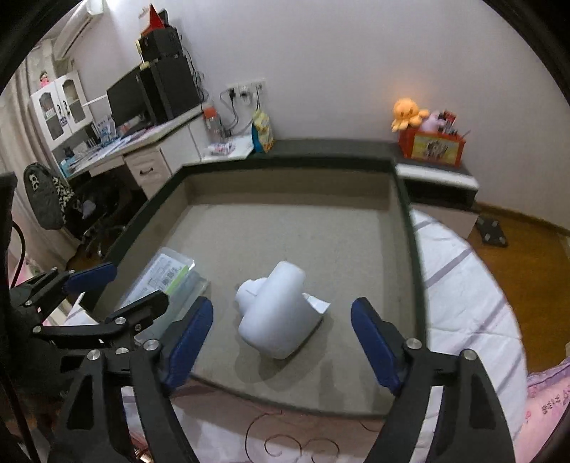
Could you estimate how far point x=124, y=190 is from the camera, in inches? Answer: approx. 70.7 inches
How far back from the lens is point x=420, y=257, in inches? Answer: approx. 4.6 inches
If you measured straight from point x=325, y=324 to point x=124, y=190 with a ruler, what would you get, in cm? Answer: approx. 239.3 centimeters
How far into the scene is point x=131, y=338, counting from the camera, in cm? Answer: approx. 8.9 centimeters
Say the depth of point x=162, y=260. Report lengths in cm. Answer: approx. 18.2 centimeters
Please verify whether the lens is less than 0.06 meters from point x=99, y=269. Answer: nope
